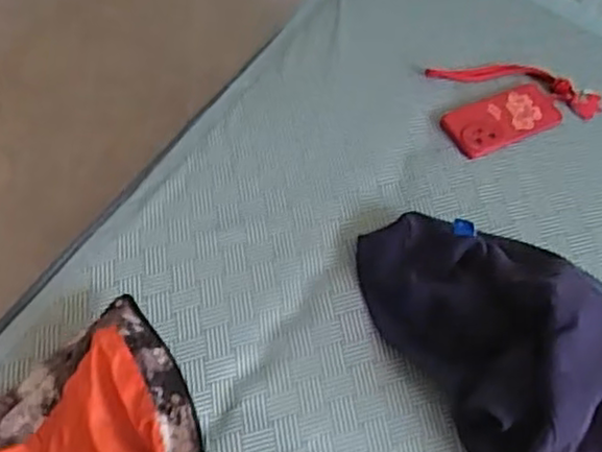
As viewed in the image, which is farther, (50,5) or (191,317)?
(50,5)

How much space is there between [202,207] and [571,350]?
44.1 cm

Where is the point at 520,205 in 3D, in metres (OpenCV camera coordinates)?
(0.281, -0.026, 0.959)

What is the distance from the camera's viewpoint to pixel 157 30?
5.705ft

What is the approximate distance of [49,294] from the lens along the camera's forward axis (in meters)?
0.82

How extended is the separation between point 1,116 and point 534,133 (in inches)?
43.31

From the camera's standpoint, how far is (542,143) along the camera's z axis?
102.0cm

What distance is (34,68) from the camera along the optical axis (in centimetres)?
162.1

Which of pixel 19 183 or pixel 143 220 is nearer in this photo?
pixel 143 220

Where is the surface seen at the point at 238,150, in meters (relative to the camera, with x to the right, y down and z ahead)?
(-0.083, -0.098, 0.950)

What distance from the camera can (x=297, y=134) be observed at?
0.99m

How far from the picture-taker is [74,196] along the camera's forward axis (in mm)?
1427

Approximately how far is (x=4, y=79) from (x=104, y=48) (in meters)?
0.24

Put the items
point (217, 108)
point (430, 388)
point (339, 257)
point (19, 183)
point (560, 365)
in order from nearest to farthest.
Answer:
point (560, 365), point (430, 388), point (339, 257), point (217, 108), point (19, 183)

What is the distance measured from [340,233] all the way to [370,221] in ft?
0.14

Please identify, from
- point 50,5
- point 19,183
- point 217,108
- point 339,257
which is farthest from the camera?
point 50,5

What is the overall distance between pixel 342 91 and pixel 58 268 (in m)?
0.47

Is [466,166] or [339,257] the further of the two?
[466,166]

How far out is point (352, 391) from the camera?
80.2 cm

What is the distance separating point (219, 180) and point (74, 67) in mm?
881

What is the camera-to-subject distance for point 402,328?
0.83m

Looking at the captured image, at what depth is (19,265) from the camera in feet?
4.61

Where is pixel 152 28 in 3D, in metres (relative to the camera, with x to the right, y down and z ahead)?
(-0.358, -0.473, 1.737)
